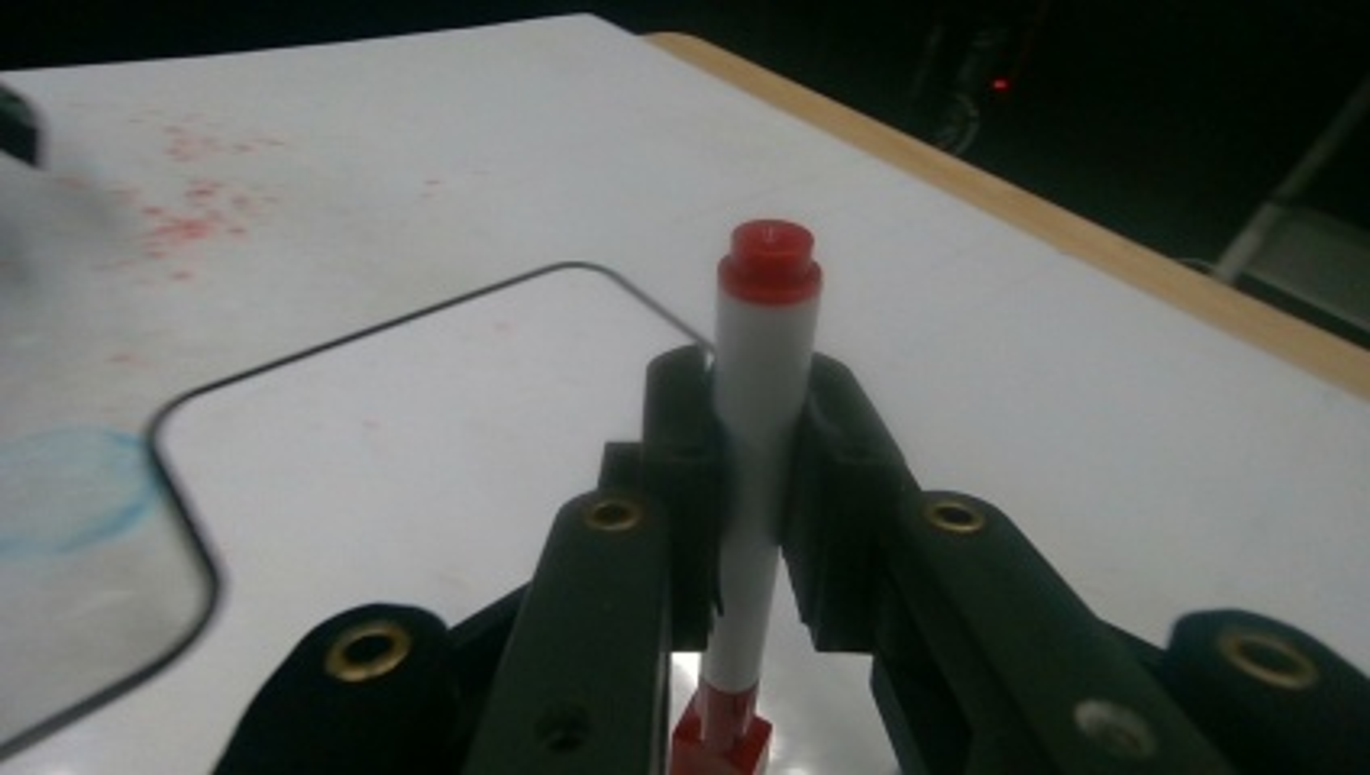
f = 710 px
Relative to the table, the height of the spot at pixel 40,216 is 0 centimeters.
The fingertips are 8 centimeters off the table.
